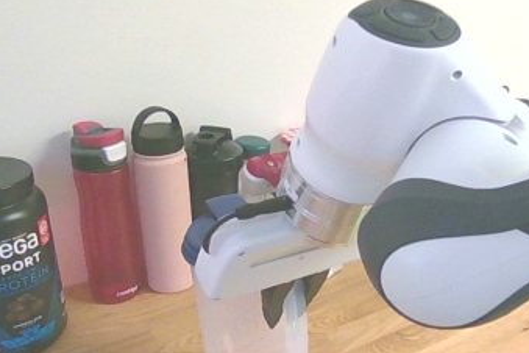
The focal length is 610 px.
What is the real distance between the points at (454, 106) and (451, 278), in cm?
12.1
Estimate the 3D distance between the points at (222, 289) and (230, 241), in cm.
5.5
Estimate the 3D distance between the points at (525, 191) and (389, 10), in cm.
15.1
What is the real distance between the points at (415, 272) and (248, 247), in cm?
16.6
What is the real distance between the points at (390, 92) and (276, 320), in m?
0.304
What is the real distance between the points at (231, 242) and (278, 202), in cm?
4.6
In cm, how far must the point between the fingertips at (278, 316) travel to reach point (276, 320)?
1.9
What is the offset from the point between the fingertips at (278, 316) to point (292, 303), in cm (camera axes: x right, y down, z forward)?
1.6, -1.5, -1.9
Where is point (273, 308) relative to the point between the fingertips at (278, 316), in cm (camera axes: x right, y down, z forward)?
0.1, -1.5, -4.4
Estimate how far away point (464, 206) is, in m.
0.321
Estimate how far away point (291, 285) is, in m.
0.554
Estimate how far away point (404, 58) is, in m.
0.359
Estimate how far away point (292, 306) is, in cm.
60.0
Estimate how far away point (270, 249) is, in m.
0.476
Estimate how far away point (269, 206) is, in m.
0.457
